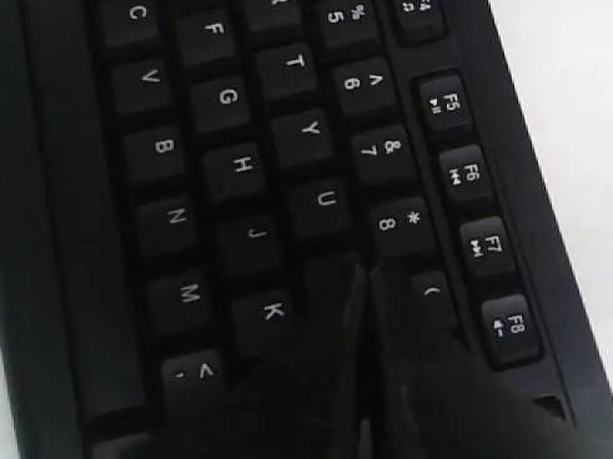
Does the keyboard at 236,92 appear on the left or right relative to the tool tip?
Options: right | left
left
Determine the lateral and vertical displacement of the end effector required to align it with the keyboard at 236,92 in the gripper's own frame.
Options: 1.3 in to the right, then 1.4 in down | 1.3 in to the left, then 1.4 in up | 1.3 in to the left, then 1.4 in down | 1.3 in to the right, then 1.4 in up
1.3 in to the left, then 1.4 in up
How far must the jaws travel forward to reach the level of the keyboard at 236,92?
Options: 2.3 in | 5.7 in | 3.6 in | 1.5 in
2.3 in
